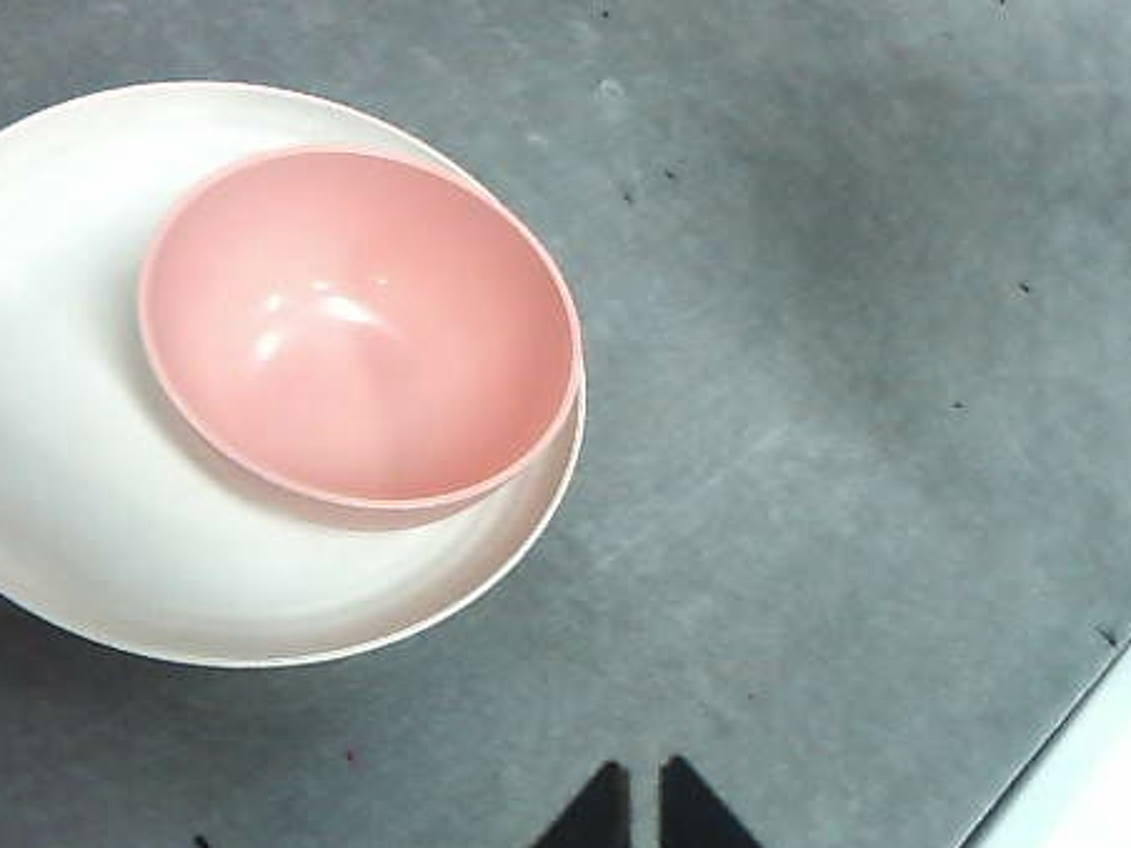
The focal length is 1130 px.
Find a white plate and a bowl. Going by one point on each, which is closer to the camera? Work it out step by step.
White plate: pixel (36, 446), depth ≈ 30.5 cm
Bowl: pixel (359, 326), depth ≈ 36.0 cm
Depths: 30.5 < 36.0
Closer: white plate
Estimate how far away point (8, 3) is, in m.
0.389
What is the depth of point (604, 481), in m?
0.388
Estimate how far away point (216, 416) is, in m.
0.331
